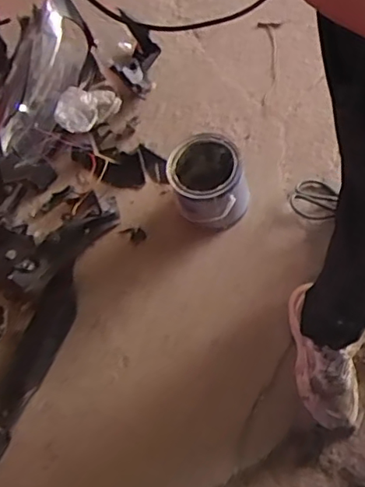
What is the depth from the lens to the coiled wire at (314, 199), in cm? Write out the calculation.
Opposite edges: (287, 199), (338, 199)
Actual size across the line of sight ≈ 11.2 cm
Size in the image = 338 - 287 = 51 px
Focal length ≈ 560 px
Distance = focal length · actual size / size in the image = 560 · 11.2 / 51 = 123.0 cm
